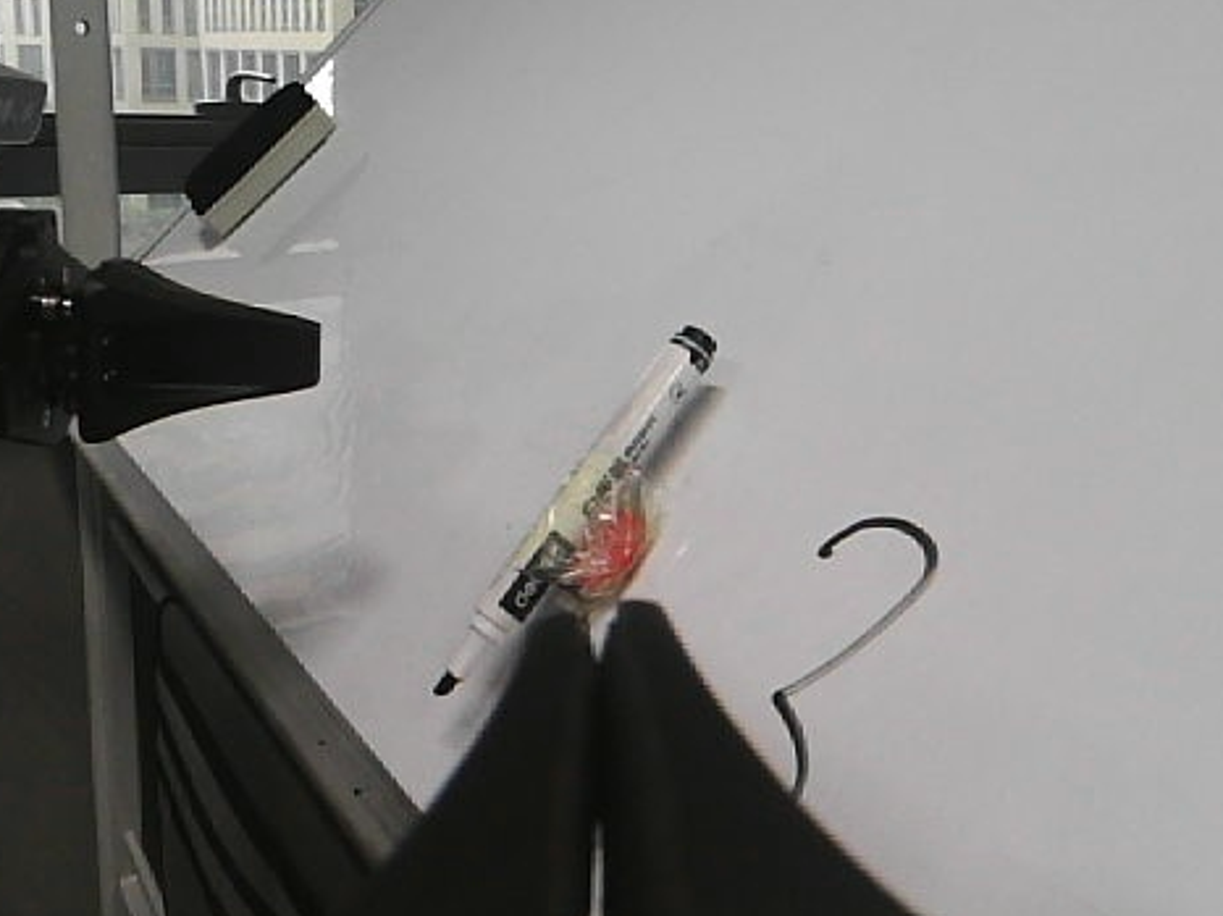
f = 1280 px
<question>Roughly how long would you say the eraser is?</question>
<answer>4.4 in</answer>
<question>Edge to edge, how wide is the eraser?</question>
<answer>1.8 in</answer>
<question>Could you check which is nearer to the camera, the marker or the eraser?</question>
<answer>The marker</answer>
